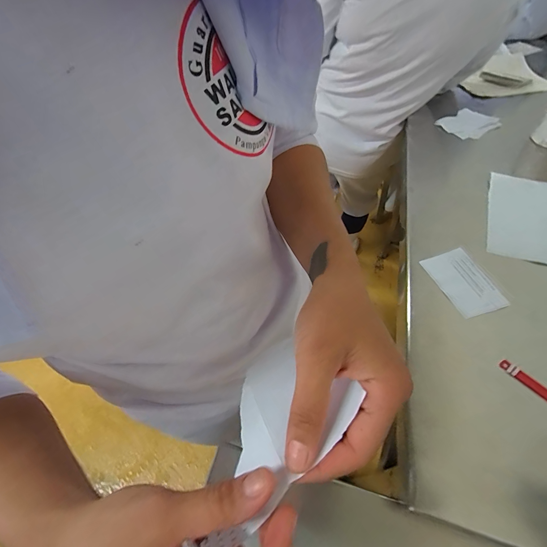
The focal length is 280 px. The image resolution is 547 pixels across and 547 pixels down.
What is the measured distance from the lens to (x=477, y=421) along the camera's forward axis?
0.299 m

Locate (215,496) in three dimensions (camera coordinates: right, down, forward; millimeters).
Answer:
(-31, 120, 150)

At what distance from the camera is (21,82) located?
0.113m

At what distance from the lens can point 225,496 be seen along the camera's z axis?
5.90 inches

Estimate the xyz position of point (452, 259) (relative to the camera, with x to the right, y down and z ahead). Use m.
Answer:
(0.277, -0.021, 0.433)

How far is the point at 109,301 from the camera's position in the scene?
0.162 metres

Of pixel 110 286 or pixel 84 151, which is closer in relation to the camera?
pixel 84 151

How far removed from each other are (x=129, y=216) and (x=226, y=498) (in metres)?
0.158

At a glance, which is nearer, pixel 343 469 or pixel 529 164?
pixel 343 469

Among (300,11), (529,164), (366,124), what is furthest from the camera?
(366,124)

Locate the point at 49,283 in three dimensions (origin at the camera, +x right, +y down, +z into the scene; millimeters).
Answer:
(-111, 5, 138)

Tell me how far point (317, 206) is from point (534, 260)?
15.47 inches

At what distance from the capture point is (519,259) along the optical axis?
1.402 ft

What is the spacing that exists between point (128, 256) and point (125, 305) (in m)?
0.037

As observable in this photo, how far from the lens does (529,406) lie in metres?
0.303

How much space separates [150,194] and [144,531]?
0.570ft

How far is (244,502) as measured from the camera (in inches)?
5.82

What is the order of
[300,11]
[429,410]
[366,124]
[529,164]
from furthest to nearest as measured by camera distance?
[366,124], [529,164], [429,410], [300,11]

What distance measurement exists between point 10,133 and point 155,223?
2.60 inches

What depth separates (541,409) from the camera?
11.81 inches

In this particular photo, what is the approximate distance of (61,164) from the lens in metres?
0.128

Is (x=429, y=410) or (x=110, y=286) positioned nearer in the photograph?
(x=110, y=286)

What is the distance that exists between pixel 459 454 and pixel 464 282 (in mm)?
233
